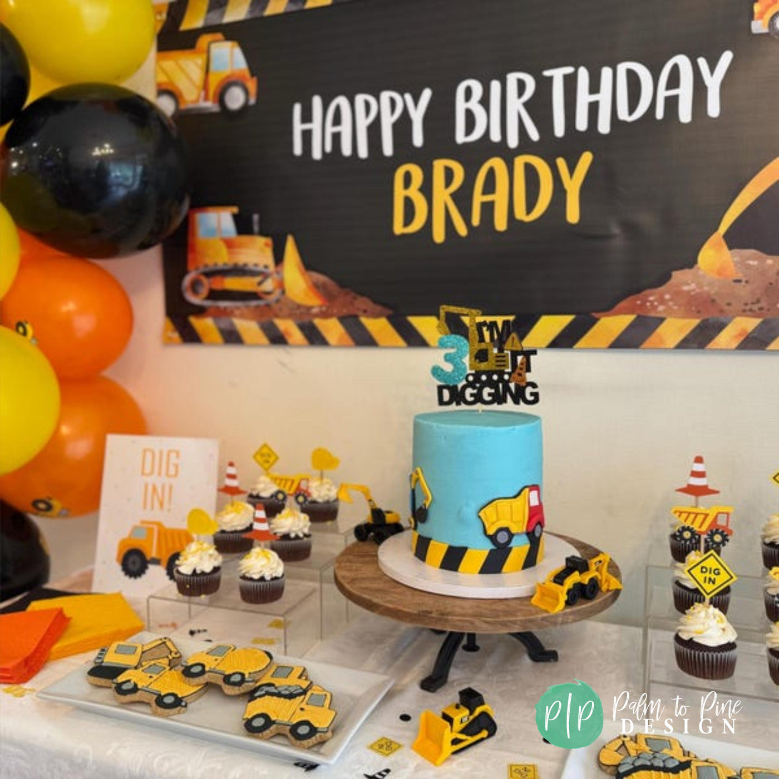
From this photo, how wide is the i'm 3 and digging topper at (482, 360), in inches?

5.0 in, roughly.

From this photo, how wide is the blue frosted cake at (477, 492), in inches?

5.8 in, roughly.

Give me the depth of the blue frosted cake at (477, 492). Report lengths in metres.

1.360 m from the camera.

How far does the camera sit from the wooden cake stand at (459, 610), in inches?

The wooden cake stand at (459, 610) sits about 50.8 in away.

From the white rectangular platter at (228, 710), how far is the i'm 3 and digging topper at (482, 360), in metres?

Just about 0.496 m.

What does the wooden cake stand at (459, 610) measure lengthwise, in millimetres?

close to 294 mm

